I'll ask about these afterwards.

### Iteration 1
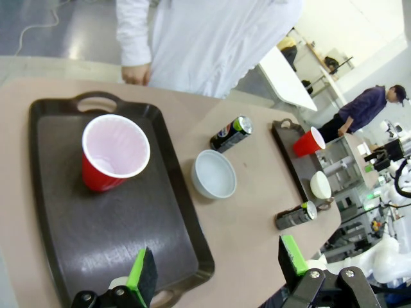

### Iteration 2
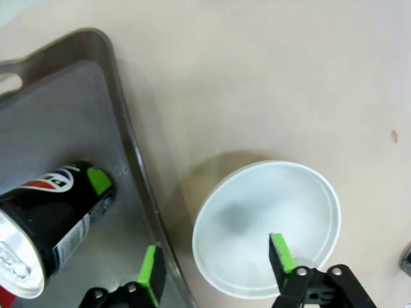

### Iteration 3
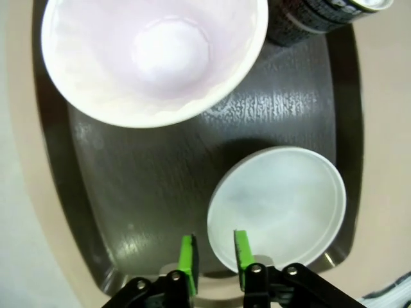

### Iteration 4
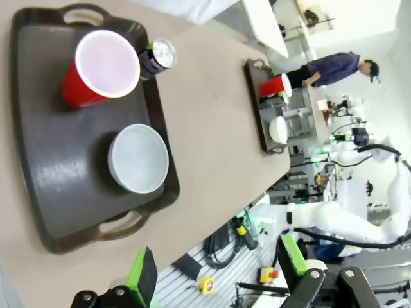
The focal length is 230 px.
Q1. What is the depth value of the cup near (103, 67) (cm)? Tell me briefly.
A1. About 33.0 cm.

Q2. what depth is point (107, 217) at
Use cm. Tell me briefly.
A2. About 35.6 cm from the camera.

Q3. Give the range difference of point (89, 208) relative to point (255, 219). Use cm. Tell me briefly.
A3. Looks like -72.2 cm.

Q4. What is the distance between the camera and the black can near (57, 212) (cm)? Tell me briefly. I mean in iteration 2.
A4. Maybe 10.4 cm.

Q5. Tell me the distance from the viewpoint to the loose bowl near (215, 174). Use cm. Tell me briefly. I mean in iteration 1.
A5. About 54.8 cm.

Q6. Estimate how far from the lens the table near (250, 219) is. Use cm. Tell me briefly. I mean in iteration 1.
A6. About 57.3 cm.

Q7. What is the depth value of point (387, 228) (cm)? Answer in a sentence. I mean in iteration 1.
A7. It's about 150.1 cm away.

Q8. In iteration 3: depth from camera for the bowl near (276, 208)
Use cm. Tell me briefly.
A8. 18.5 cm from the camera.

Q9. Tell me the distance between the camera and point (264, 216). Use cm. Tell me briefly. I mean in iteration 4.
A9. 104.0 cm or so.

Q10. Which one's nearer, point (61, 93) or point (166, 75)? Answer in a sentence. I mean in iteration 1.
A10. Point (61, 93) is the nearer one.

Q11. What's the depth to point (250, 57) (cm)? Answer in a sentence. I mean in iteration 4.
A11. That's 93.2 cm.

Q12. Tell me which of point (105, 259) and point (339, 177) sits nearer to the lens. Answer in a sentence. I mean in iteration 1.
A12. Pretty sure it's point (105, 259).

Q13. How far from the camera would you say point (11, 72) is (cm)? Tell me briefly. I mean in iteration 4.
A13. Close to 22.6 cm.

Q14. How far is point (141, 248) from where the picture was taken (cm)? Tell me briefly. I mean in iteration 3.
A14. 22.5 cm.

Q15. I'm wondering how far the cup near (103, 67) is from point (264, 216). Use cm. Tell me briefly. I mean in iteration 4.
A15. Approximately 93.4 cm.

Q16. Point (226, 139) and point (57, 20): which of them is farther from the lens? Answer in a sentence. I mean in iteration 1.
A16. Point (57, 20) is more distant.

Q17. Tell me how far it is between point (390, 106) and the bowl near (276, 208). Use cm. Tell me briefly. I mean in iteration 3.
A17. Roughly 18.1 cm in a straight line.

